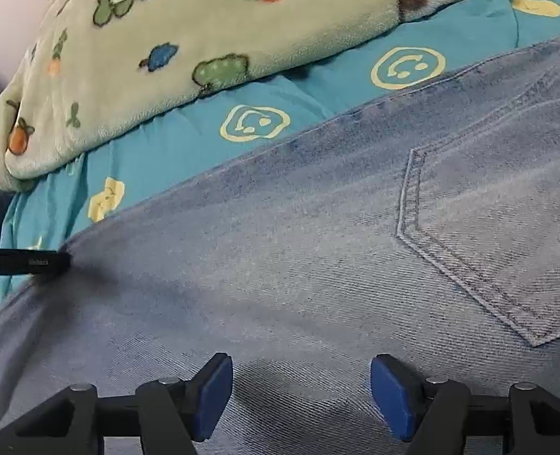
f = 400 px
In this photo, of the point at (339, 84) and the point at (100, 84), the one closer to the camera is the point at (339, 84).
The estimated depth of the point at (84, 208) from the camera is forty-four centimetres.
The point at (364, 67) is at a depth of thirty-eight centimetres.
Of the point at (536, 35) and the point at (267, 60), the one farther from the camera is the point at (267, 60).
The point at (32, 162) lies at roughly fifty-seven centimetres from the camera.
